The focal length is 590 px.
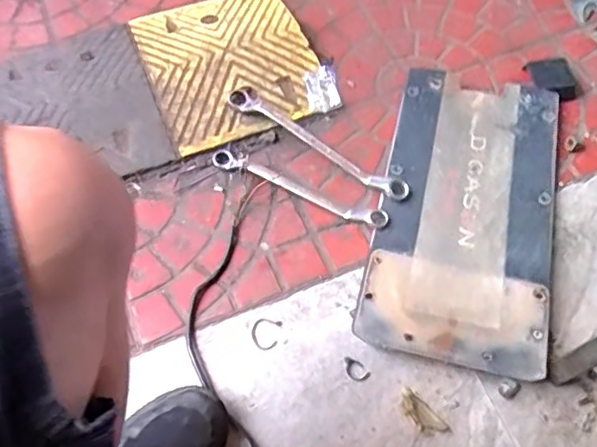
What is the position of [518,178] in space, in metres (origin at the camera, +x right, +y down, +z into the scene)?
(0.297, -0.061, 0.794)

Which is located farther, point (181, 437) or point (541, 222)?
point (541, 222)

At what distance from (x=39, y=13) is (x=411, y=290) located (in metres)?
0.763

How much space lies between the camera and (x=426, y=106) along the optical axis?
0.861 m

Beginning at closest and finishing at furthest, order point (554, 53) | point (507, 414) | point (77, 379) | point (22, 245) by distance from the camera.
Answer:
point (22, 245) → point (77, 379) → point (507, 414) → point (554, 53)

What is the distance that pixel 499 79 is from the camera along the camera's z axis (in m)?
0.910

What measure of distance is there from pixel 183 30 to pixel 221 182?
297 mm

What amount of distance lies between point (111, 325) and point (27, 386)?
63 mm

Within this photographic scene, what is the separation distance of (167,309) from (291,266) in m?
0.162

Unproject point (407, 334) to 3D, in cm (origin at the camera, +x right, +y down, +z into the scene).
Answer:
(12.6, 12.8, 68.2)

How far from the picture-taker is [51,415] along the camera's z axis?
283 millimetres

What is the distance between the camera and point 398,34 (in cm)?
97.9

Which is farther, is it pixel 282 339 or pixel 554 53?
pixel 554 53

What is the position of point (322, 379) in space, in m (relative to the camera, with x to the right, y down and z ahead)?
(0.028, 0.181, 0.685)

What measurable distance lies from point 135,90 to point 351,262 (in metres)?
0.421

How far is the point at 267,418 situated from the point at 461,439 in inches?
8.67

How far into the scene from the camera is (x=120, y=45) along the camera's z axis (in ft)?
3.090

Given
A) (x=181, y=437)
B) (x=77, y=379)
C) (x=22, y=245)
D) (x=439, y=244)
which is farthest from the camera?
(x=439, y=244)

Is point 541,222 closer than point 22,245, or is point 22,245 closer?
point 22,245

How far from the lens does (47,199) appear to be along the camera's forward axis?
264 millimetres

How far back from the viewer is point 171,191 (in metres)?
0.818

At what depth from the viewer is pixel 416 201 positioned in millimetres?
772

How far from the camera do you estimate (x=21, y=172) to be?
0.262m
